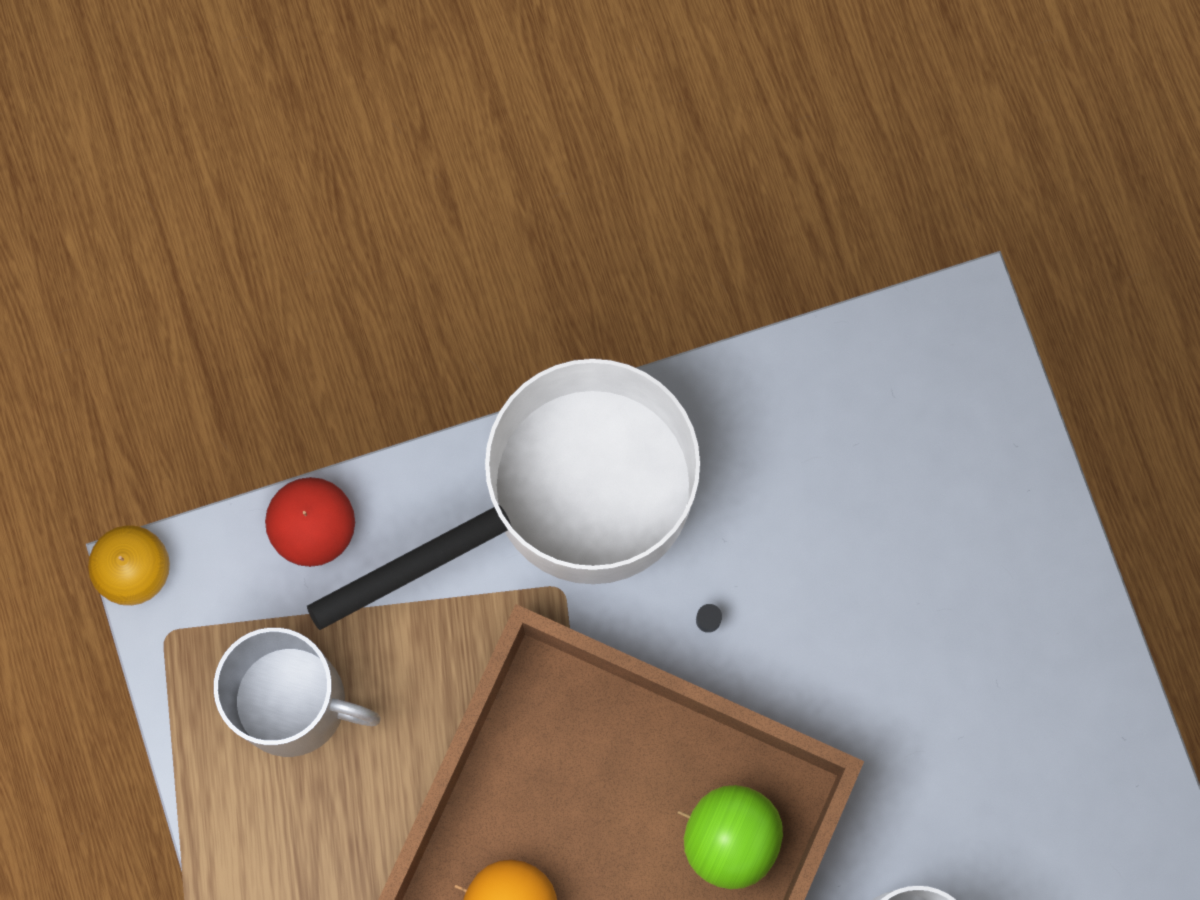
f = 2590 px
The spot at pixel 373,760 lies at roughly 2.10 m from the camera.
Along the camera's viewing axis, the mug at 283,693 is 2.10 m out.
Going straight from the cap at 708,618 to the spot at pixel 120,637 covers 0.48 m.
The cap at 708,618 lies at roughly 2.10 m from the camera.
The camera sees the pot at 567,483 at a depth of 2.14 m.
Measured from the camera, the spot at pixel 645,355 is 2.95 m away.
